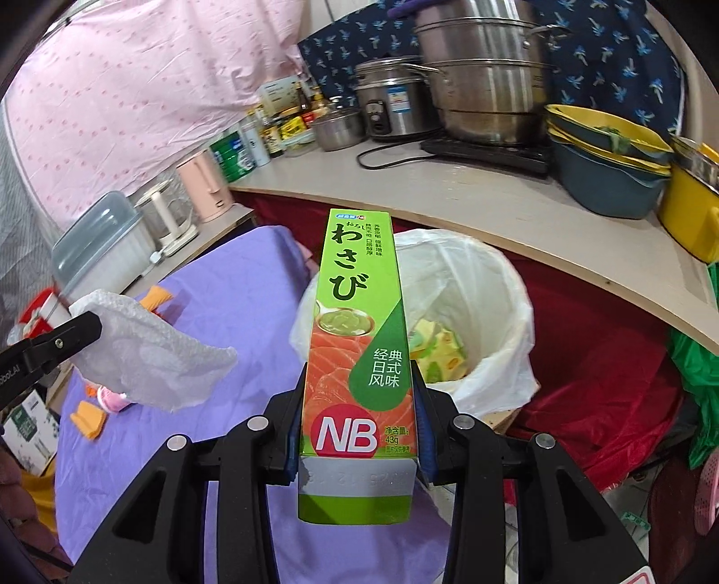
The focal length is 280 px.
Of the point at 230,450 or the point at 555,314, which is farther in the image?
the point at 555,314

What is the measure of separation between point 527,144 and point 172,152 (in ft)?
3.722

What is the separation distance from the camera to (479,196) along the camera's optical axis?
0.386 m

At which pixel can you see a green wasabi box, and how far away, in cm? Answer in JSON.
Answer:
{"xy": [357, 324], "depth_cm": 11.2}

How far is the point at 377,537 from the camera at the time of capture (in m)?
0.166

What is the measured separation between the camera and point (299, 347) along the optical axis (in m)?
0.283

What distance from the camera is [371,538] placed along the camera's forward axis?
16.5 centimetres

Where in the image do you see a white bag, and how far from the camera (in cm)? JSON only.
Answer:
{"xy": [490, 288], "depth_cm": 32.7}

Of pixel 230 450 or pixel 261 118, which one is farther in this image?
pixel 261 118

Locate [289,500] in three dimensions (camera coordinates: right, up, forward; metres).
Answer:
(-0.064, -0.177, 0.197)

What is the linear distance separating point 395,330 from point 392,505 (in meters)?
0.068

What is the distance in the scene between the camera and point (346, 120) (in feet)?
2.367

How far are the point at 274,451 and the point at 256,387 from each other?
0.249 metres

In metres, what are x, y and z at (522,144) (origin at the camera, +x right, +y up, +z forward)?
(0.309, 0.304, 0.407)

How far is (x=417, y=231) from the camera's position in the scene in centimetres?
37.0

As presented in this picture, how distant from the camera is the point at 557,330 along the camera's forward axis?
0.391m

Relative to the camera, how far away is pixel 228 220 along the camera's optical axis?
785 millimetres

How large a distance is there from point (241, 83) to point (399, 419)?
4.360 ft

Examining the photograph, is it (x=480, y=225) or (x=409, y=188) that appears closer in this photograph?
(x=480, y=225)
